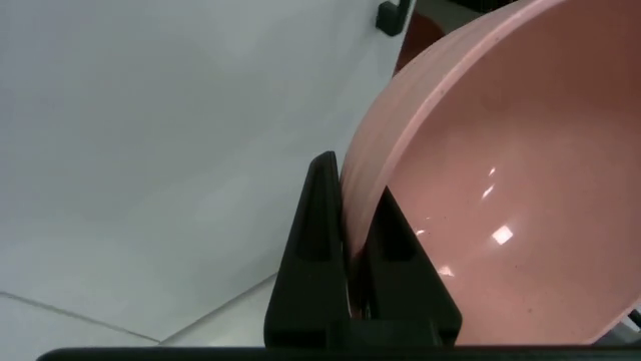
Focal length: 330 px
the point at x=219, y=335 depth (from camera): 610mm
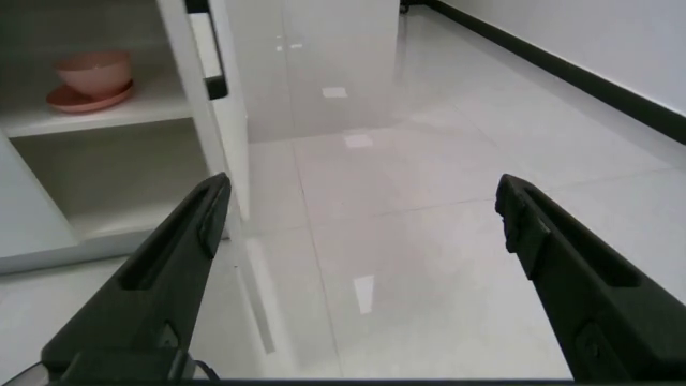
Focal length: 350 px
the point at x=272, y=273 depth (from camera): 864mm
